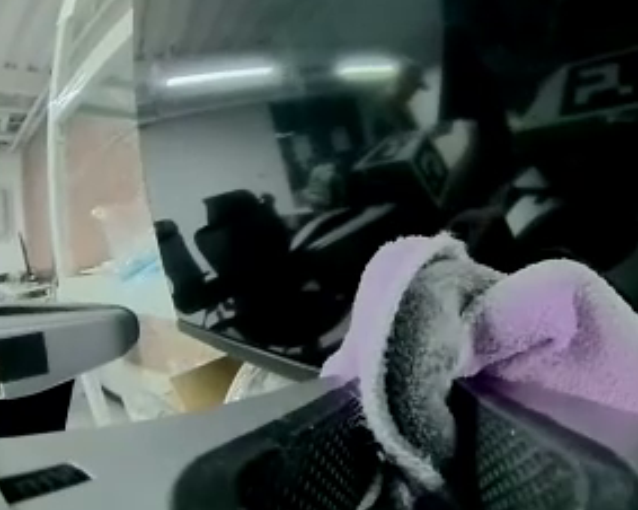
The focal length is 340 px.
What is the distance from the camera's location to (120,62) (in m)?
0.581

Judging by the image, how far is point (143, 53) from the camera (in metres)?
0.287

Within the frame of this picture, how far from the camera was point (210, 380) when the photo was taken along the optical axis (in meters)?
0.663

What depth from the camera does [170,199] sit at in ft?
0.993

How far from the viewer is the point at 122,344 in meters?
0.192

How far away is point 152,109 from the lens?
0.292 m

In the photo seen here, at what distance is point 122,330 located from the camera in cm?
19.2

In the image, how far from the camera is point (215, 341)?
0.311 m

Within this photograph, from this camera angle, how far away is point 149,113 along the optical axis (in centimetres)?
29.6
